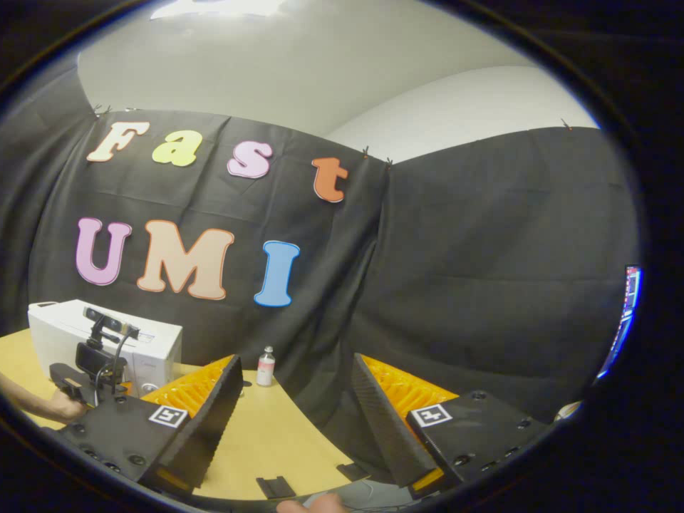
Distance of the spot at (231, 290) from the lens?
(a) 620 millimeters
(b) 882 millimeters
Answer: b
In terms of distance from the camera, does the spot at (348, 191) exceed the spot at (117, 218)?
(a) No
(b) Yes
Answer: b
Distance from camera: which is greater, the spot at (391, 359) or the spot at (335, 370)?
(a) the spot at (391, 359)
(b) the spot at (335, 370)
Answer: b
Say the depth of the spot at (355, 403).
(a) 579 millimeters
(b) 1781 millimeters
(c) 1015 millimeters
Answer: c
